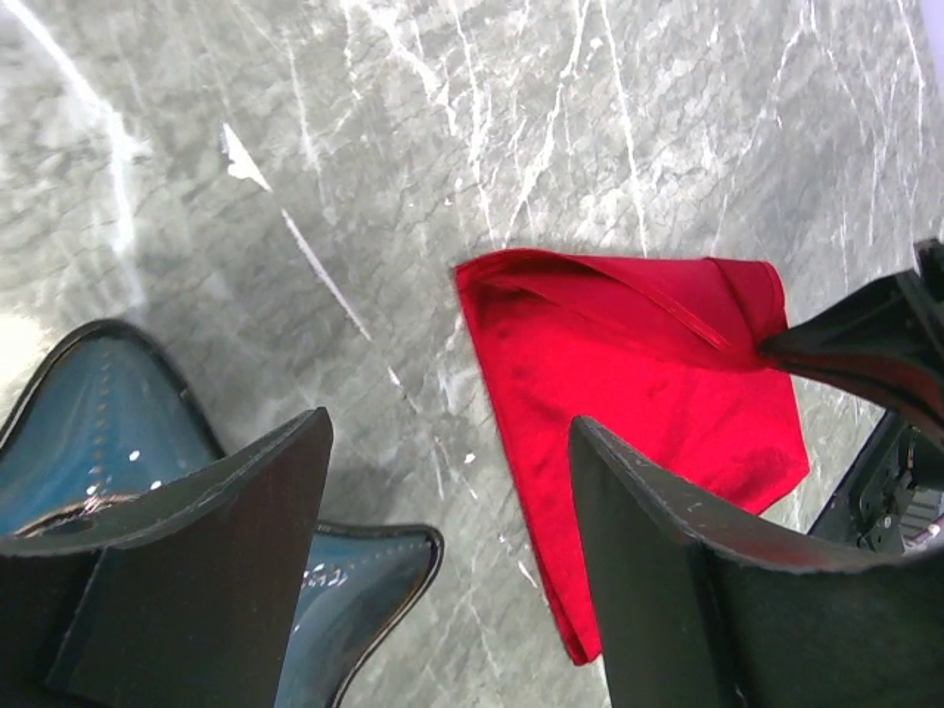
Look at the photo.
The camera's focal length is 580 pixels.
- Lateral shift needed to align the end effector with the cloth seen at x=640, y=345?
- 10 cm right
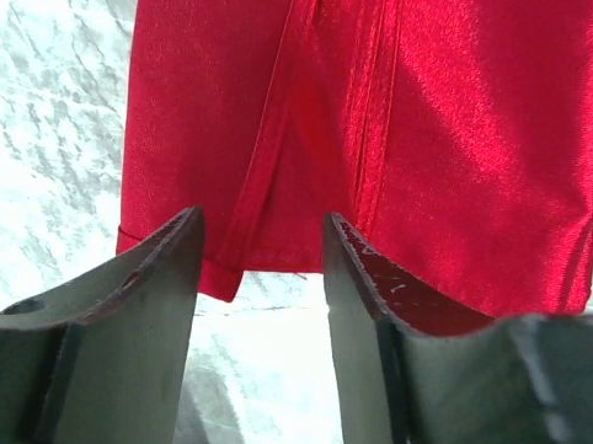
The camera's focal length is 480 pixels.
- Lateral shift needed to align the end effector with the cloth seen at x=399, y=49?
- 4 cm right
